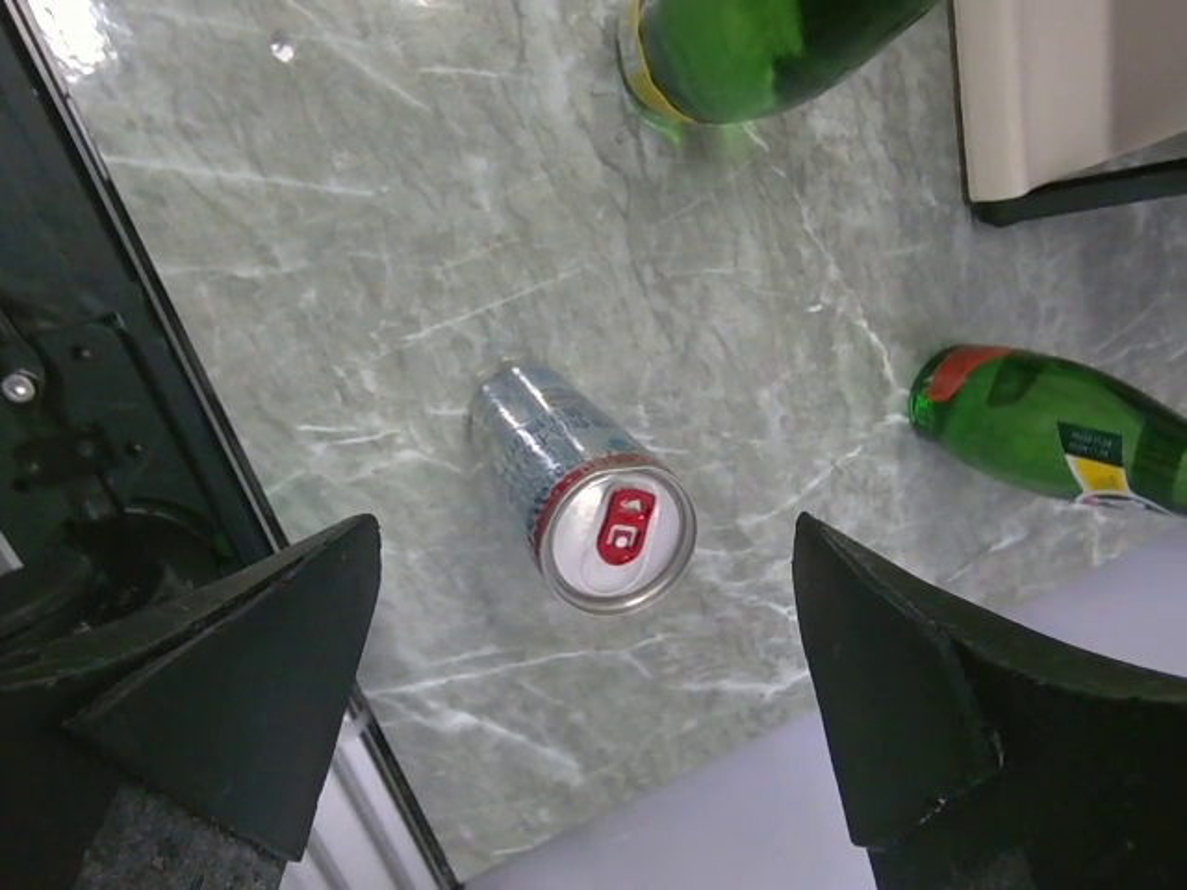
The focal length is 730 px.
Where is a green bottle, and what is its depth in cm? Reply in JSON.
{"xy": [1048, 425], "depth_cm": 33.3}
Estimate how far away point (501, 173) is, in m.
0.305
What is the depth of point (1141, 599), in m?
0.523
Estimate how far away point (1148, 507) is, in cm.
30.9
